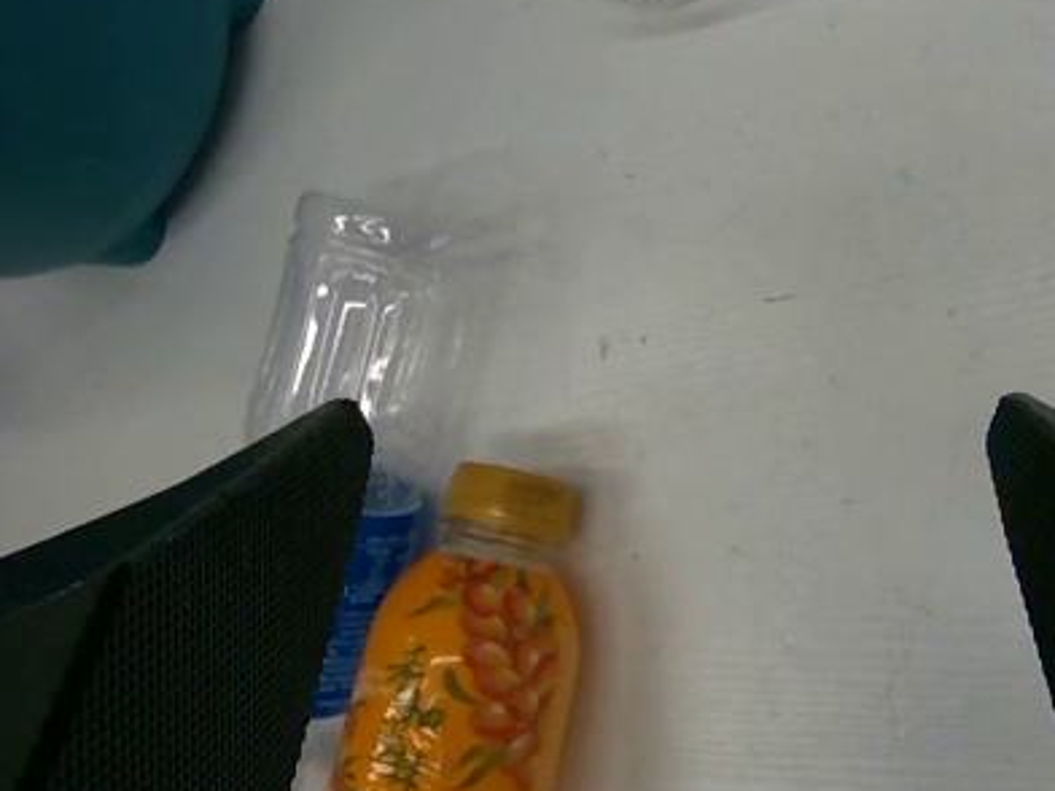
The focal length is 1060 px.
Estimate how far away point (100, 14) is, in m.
0.361
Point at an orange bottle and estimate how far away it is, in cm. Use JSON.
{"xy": [456, 730], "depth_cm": 28.3}
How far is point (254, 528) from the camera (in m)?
0.112
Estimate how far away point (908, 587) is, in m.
0.295
